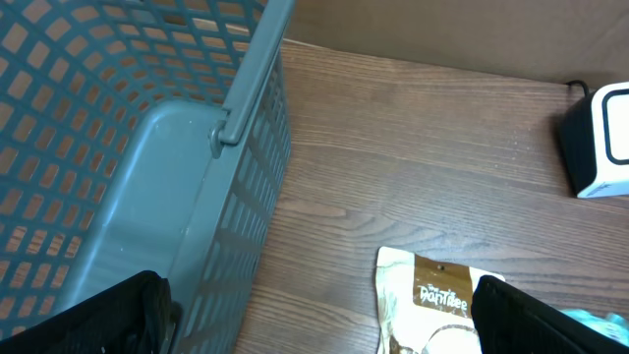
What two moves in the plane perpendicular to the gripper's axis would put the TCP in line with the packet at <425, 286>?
12.6 centimetres to the right, 20.3 centimetres down.
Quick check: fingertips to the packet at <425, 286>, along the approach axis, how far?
Around 20.5 centimetres.
